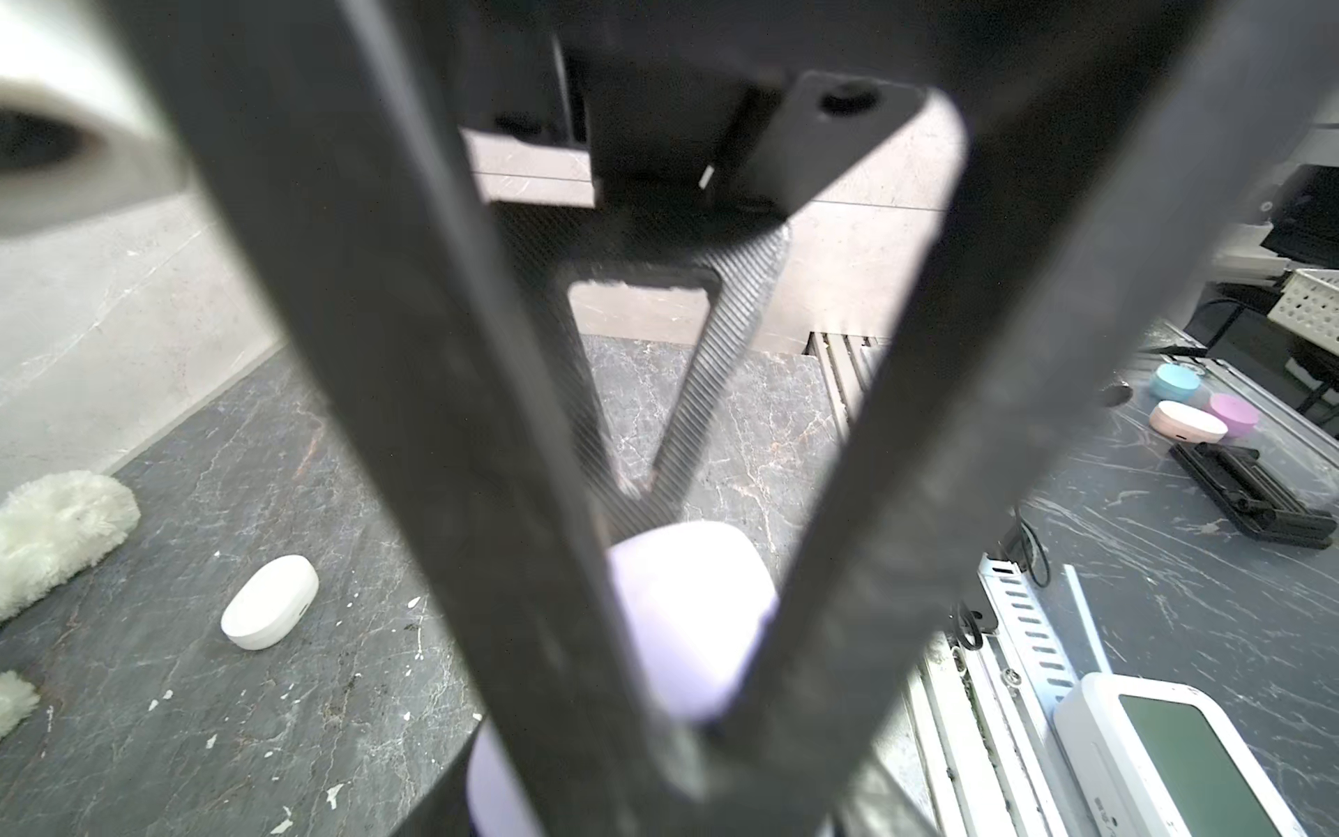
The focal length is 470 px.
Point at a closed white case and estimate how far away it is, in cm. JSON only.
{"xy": [270, 601], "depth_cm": 33.1}
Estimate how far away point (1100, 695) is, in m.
0.284
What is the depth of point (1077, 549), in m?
0.422
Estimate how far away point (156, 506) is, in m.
0.416
